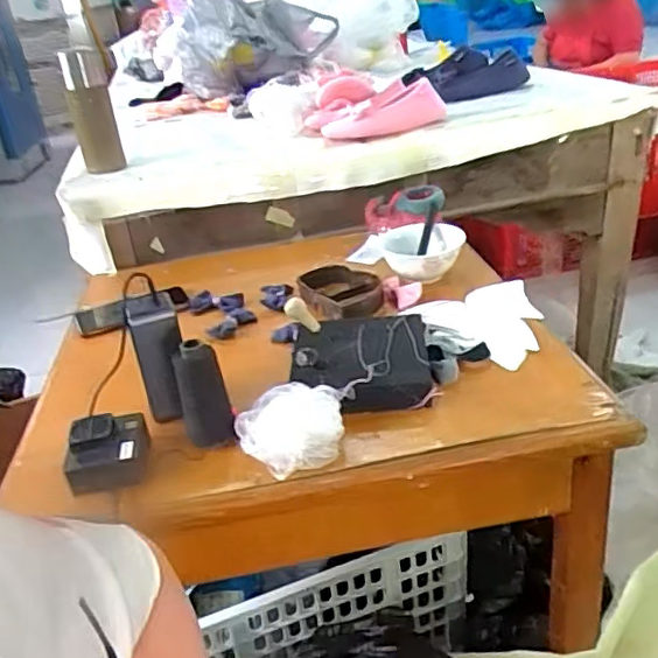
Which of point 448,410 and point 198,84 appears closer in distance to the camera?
point 448,410

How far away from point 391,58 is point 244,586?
5.338 ft

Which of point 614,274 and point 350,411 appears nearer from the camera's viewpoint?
point 350,411

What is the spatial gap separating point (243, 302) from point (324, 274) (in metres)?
0.128

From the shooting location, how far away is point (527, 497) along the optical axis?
0.680 metres

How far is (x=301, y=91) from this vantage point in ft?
4.466

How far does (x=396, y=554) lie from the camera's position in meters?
0.954

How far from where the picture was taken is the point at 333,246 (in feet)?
3.740

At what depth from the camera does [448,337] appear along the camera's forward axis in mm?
818

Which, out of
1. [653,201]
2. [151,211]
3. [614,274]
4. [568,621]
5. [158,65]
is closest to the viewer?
[568,621]

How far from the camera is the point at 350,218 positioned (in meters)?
1.229

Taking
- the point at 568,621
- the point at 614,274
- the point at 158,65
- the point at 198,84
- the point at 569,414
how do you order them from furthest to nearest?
the point at 158,65 → the point at 198,84 → the point at 614,274 → the point at 568,621 → the point at 569,414

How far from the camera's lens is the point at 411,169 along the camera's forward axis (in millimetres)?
1192

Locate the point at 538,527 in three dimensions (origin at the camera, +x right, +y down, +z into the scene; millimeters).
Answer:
(353, 335, 1130)

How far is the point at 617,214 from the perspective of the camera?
4.245 ft

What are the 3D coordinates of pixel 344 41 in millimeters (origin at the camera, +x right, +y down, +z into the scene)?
(44, -810, 1887)

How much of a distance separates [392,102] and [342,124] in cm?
9.6

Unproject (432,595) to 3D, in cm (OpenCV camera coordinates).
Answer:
(15.8, 40.8, 102.6)

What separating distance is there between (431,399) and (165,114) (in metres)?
1.308

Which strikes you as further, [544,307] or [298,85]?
[544,307]

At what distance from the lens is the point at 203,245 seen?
4.088 feet

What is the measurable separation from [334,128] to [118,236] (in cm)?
43.0

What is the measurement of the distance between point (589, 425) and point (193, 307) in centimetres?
58.6
